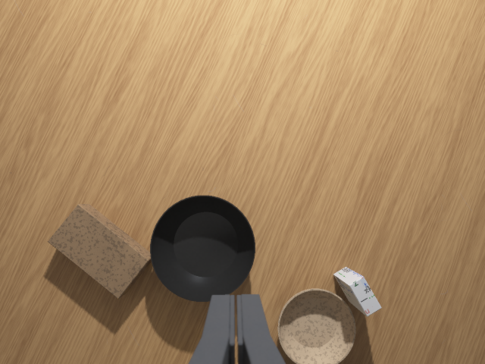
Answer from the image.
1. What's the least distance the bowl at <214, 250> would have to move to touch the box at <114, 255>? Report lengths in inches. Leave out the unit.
0.3
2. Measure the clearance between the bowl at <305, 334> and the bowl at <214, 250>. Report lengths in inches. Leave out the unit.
2.4
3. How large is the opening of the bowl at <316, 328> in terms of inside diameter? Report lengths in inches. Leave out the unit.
3.6
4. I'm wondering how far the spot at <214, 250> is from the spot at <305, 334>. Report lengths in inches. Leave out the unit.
6.2
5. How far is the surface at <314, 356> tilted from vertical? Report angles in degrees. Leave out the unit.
45
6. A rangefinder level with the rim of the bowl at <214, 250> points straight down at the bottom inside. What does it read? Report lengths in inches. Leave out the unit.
1.3
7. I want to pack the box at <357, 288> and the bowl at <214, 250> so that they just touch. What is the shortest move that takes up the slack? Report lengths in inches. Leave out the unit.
4.3
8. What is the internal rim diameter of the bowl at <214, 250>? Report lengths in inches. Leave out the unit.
4.8
